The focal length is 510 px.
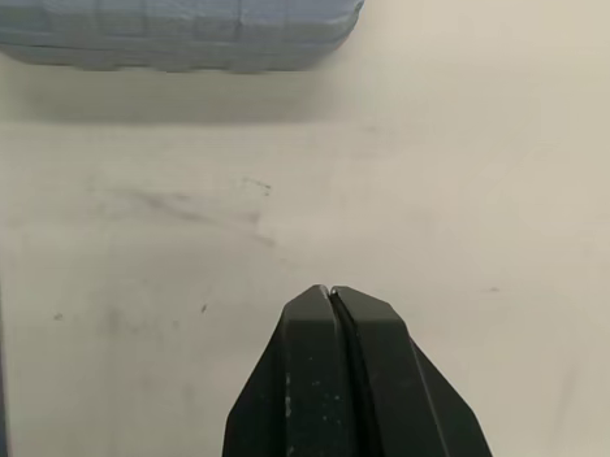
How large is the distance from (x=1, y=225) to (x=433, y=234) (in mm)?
151

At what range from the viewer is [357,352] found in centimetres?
7.0

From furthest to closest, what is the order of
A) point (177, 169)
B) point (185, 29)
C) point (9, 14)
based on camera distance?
point (177, 169) > point (185, 29) > point (9, 14)

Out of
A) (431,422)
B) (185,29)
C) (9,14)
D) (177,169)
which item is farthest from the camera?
(177,169)

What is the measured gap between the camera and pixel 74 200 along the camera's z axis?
17.0 centimetres

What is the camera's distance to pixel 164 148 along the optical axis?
17.7 centimetres

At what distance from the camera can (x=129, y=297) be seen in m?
0.171

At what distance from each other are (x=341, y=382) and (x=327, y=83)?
14.3 cm

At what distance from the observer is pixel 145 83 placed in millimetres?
174

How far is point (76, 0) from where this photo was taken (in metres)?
0.140

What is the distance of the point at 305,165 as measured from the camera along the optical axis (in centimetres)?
18.7

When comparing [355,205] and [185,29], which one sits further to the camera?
[355,205]

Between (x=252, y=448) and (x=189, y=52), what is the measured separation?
0.138 metres

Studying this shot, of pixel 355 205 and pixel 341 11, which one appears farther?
pixel 355 205

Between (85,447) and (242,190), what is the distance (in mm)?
102

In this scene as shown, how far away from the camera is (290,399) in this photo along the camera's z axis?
61mm

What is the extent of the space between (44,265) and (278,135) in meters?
0.091

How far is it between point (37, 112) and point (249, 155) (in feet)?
0.232

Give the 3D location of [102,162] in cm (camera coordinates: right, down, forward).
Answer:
(-6.8, -2.2, 17.2)

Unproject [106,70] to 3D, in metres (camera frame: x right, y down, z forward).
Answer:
(-0.066, -0.052, 0.171)

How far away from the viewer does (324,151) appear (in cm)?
18.9

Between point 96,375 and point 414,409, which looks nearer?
point 414,409

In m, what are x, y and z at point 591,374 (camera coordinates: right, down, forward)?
(0.117, 0.060, 0.207)
